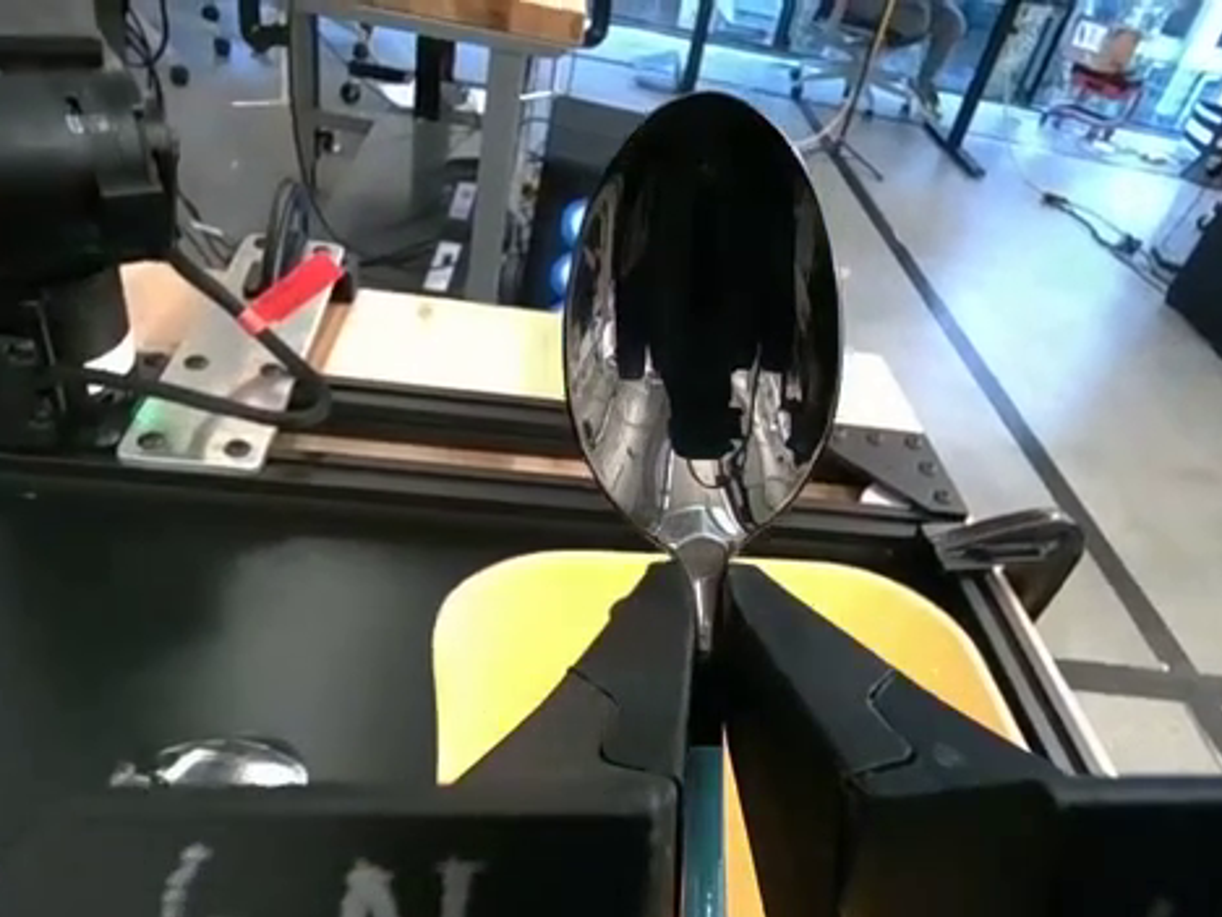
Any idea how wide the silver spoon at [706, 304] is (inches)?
Roughly 1.4 in

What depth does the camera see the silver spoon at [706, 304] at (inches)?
Roughly 4.2 in

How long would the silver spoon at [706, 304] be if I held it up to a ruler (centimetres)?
Roughly 6.6 cm

